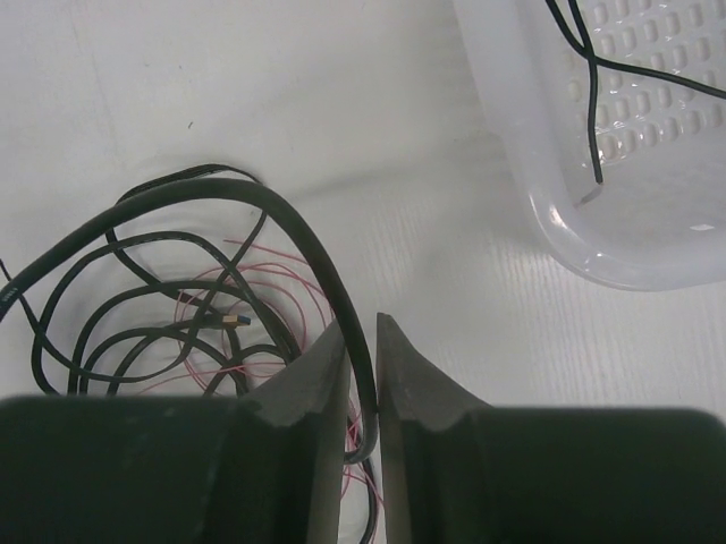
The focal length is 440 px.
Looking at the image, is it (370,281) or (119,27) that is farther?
(119,27)

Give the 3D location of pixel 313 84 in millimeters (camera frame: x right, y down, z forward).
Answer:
(-30, -116, 263)

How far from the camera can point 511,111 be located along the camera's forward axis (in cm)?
14.0

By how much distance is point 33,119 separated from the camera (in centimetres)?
31.3

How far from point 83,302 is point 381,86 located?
0.255 metres

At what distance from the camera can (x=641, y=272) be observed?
138 millimetres

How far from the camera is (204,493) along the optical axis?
0.031 meters

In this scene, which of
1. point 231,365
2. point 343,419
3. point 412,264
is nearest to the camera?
point 343,419

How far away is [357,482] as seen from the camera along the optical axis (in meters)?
0.284

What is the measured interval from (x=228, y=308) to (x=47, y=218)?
0.518ft

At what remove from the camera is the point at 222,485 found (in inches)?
1.33

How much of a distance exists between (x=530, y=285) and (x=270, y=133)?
7.04 inches

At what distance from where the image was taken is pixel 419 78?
24.8 cm

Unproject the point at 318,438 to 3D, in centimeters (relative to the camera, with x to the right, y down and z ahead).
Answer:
(-0.7, 2.3, 6.3)

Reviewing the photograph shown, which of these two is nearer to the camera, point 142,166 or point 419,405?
point 419,405

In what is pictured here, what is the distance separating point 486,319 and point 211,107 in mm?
215

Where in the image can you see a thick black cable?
[323,255]

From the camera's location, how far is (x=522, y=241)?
0.804 ft
